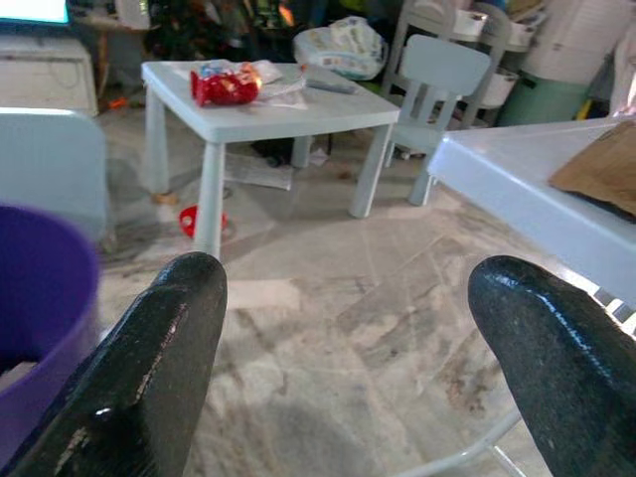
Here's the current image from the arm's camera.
From where the picture was taken, pixel x=611, y=223 is about 33 centimetres away.
Measured from the camera, pixel x=566, y=285 is 8 centimetres away.
Between pixel x=160, y=77 and pixel x=596, y=210, the object deeper in the scene is pixel x=160, y=77.
Between pixel x=152, y=149 and pixel x=485, y=133, the object deeper in the scene is pixel x=152, y=149.
